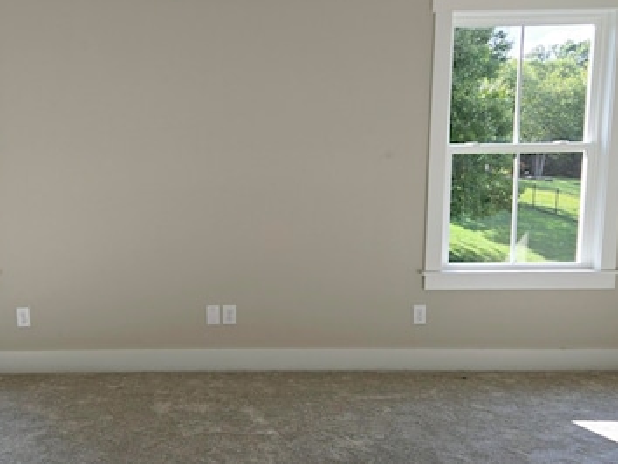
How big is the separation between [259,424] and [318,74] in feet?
6.80

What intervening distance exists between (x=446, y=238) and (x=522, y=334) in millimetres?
793

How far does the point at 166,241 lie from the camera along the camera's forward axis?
3.58 meters

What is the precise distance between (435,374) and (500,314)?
1.87 feet

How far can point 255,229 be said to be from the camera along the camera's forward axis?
3.66 metres

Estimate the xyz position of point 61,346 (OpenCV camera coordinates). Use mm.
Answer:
(-1581, 734, 3513)

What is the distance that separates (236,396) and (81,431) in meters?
0.90

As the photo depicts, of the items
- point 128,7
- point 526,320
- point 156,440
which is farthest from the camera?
point 526,320

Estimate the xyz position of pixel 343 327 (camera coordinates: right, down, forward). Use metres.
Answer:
(0.20, 0.61, 3.81)

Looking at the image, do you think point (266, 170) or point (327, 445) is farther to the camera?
point (266, 170)

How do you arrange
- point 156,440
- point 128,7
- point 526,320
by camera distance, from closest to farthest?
point 156,440
point 128,7
point 526,320

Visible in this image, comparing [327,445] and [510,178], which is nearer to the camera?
[327,445]

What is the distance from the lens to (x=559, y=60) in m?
3.92

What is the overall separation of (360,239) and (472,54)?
1323 millimetres

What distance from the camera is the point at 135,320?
3.59 metres

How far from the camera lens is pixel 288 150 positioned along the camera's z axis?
364 centimetres

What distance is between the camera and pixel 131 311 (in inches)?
141

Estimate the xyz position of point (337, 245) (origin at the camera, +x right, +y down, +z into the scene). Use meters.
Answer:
(0.16, 0.08, 3.75)

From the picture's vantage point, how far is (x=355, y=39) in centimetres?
361

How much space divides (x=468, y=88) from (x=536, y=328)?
5.21 feet

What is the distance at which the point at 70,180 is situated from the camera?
342cm

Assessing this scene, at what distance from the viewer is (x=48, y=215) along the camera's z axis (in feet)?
11.2

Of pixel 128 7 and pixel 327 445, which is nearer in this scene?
pixel 327 445
